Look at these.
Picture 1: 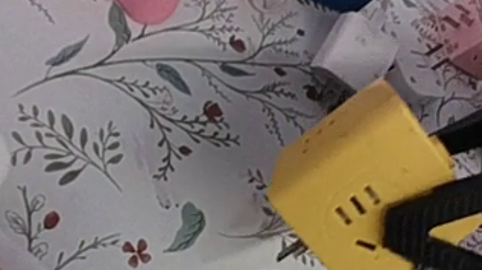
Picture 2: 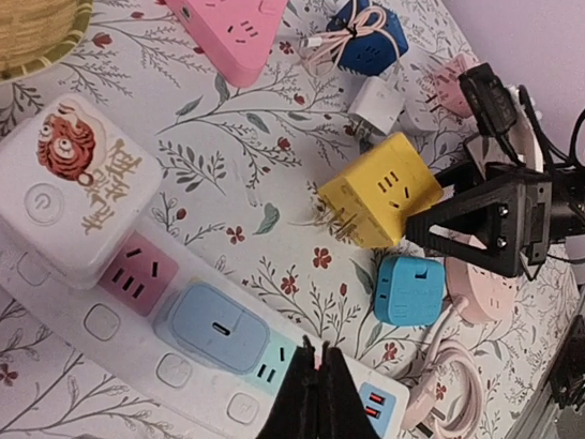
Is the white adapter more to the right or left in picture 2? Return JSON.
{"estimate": "left"}
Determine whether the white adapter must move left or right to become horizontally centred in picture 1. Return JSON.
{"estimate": "left"}
